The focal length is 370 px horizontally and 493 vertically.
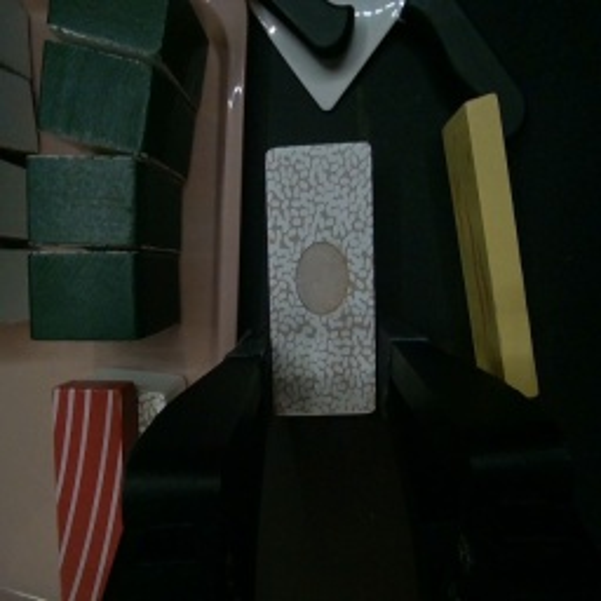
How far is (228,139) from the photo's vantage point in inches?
5.10

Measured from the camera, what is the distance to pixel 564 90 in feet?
0.423

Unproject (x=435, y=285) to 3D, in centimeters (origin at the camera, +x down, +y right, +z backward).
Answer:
(-0.5, 5.0, -13.5)

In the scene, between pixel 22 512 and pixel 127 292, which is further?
pixel 22 512

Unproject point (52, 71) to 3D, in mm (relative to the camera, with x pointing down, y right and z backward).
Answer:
(-52, -74, -109)

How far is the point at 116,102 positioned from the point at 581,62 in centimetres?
15.5

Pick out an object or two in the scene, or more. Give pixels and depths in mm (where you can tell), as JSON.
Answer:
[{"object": "pink tray", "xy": [217, 142], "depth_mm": 136}, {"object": "yellow stick", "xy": [489, 235]}]

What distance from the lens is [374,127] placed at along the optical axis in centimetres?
13.4

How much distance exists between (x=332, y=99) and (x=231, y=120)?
37 mm

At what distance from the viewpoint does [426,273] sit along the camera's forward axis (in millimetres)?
135

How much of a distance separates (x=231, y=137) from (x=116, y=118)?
0.122 ft

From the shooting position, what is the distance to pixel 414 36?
0.131 metres

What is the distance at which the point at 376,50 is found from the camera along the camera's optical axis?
0.433 feet

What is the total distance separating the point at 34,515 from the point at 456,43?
212mm

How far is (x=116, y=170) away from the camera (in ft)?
0.355

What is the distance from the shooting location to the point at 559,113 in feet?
0.425

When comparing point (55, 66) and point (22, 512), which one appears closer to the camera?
point (55, 66)
